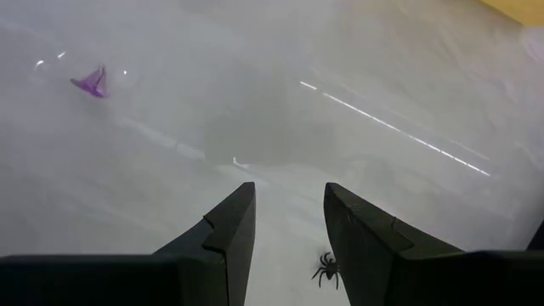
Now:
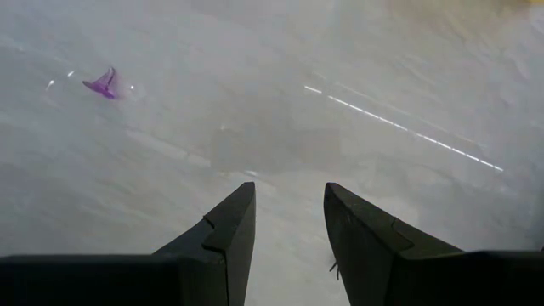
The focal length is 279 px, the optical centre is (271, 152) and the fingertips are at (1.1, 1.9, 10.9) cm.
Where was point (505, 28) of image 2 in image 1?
[496, 49]
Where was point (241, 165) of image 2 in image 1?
[233, 158]
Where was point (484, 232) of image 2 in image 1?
[473, 237]
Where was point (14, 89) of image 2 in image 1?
out of view
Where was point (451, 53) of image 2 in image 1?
[444, 67]
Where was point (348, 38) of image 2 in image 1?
[345, 40]
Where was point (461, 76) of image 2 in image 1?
[452, 89]
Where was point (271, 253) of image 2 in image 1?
[265, 251]
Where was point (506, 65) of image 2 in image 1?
[495, 84]
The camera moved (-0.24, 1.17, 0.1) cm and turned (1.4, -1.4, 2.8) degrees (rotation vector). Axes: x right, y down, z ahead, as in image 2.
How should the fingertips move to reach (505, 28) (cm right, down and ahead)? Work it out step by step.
In image 1: (496, 49)
Lens distortion: small
With the camera's turn undone = (496, 49) rotated by (-1.4, 1.4, -2.8) degrees = (500, 44)
Shift in y = 44 - 28 = 16 px
Pixels from centre = 44 - 152 = -108 px
Depth = (focal length * move down - pixels from centre * move ahead) / shift = (279 * 1.17 - (-108) * 0.1) / 16 = (326.43 - (-10.8)) / 16 = 337.23 / 16 = 21.1 cm
Right of the camera ≈ 18.0 cm
Down from the camera ≈ -9.5 cm
Offset = (right, down, depth) - fingertips = (18.0, -9.5, 21.1) - (1.1, 1.9, 10.9) = (16.9, -11.4, 10.2) cm
Between the fingers? no
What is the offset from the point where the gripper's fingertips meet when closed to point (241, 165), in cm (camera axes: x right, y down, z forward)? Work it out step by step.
In image 1: (233, 158)
Lens distortion: small
With the camera's turn undone = (233, 158) rotated by (-1.4, 1.4, -2.8) degrees = (240, 166)
Shift in x = 240 - 241 = -1 px, too small to triangulate
Depth ≈ 21.7 cm
Right of the camera = (x - centre x) * depth / focal length = (241 - 271) * 21.7 / 279 = -2.3 cm
Down from the camera = (y - centre y) * depth / focal length = (165 - 152) * 21.7 / 279 = 1.0 cm
Offset = (right, down, depth) - fingertips = (-2.3, 1.0, 21.7) - (1.1, 1.9, 10.9) = (-3.4, -0.9, 10.8) cm
Between the fingers? no
